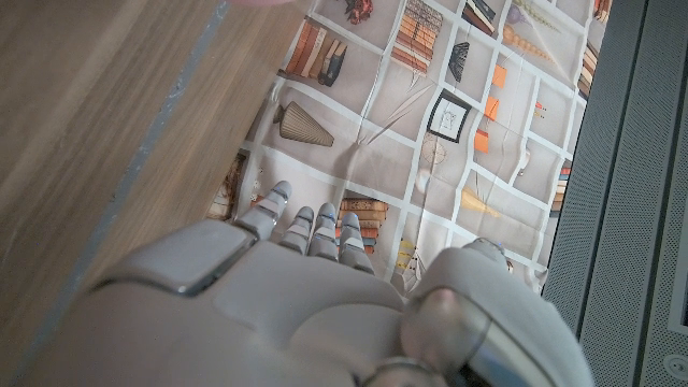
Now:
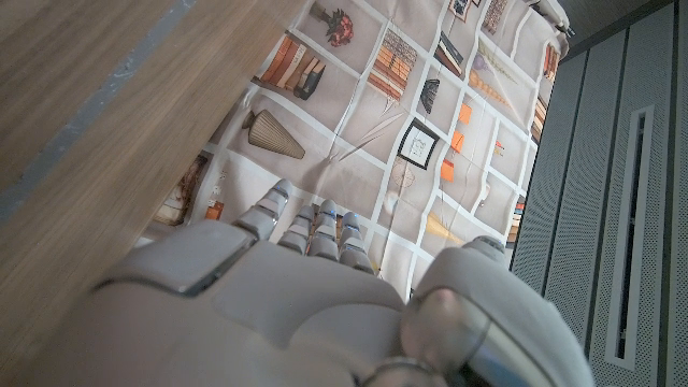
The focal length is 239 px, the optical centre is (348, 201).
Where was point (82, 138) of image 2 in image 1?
[151, 156]
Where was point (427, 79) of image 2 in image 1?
[455, 43]
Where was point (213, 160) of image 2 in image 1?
[251, 157]
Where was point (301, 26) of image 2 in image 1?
[319, 8]
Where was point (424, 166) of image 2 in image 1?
[455, 139]
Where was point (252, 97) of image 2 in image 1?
[279, 90]
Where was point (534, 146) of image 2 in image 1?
[582, 103]
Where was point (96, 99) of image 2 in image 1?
[158, 120]
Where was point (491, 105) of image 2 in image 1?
[530, 63]
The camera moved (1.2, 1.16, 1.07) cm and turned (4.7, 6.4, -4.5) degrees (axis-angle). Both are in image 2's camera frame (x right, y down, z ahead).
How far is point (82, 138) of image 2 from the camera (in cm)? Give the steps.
Same point in image 1: (151, 156)
Lens distortion: small
Corrected for the turn = (151, 156) rotated by (-4.7, -6.4, 4.5) degrees = (109, 155)
Shift in x = 109 − 82 = 27 px
Pixels from centre = 109 − 348 = -239 px
Depth = (focal length × move right − pixels from centre × move ahead) / shift = (239 × 1.2 − (-239) × 1.07) / 27 = (286.8 − (-255.73)) / 27 = 542.53 / 27 = 20.1 cm
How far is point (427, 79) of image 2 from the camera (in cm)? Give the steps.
Same point in image 1: (455, 43)
Lens distortion: small, but non-square pixels can throw off triangulation
Estimated depth ≈ 69.0 cm
